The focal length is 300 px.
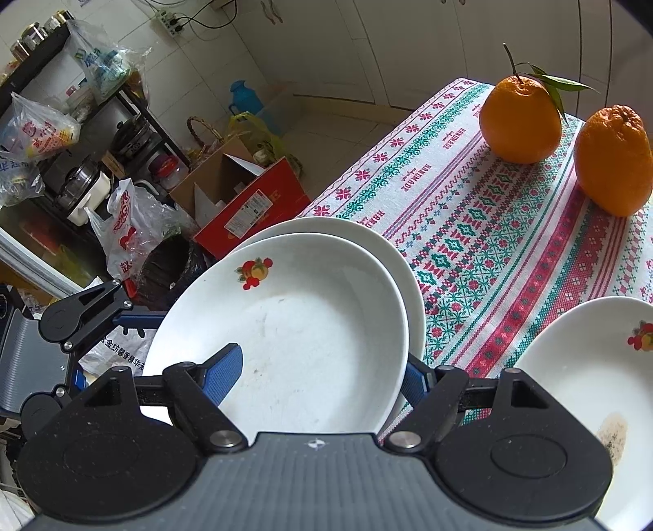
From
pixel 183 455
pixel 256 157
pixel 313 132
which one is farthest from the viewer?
pixel 313 132

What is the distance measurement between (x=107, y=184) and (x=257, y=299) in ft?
3.895

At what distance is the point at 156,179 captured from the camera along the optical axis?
1226mm

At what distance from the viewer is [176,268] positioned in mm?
939

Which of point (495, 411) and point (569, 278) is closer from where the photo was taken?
point (495, 411)

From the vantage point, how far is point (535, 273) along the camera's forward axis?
0.568ft

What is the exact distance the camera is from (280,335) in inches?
6.96

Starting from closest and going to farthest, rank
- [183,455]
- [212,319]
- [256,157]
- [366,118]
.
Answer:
[183,455]
[212,319]
[256,157]
[366,118]

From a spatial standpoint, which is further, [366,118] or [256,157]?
[366,118]

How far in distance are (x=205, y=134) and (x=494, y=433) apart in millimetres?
1586

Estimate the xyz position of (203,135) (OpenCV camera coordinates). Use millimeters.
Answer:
(-563, -729, 1327)

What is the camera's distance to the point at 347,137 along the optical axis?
4.122 ft

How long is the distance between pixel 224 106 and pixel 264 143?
604mm

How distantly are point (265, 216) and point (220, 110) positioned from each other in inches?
41.74

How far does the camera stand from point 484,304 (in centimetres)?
18.0

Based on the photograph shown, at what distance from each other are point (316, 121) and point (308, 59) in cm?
35.5

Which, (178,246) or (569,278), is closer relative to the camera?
(569,278)

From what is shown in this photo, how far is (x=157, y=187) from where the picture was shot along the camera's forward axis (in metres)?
1.241

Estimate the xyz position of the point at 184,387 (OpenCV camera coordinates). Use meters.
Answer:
(-0.037, 0.030, 0.077)

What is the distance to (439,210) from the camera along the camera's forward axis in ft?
0.747

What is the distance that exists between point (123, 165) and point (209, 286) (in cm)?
132.7

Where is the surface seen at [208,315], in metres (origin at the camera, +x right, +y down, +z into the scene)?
(-0.074, 0.023, 0.199)

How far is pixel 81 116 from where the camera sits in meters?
0.736
